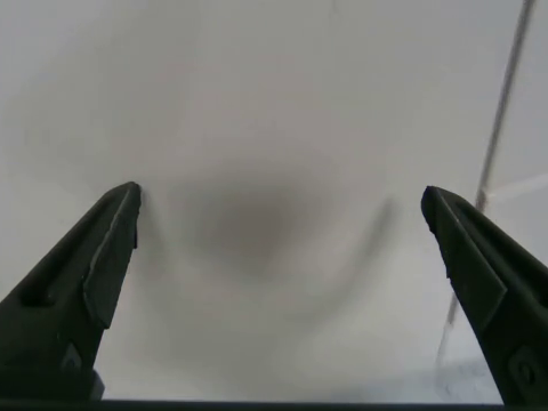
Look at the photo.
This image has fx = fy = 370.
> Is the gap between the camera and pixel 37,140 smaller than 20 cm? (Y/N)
Y
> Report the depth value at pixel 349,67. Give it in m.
Pixel 349,67 sits about 0.127 m away.
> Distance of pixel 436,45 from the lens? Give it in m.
0.128 m from the camera.
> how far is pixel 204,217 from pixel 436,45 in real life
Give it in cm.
It comes to 11.5 cm.
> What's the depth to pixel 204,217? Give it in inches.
It's roughly 6.8 in from the lens.
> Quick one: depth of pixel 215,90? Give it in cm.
Maybe 12.2 cm.
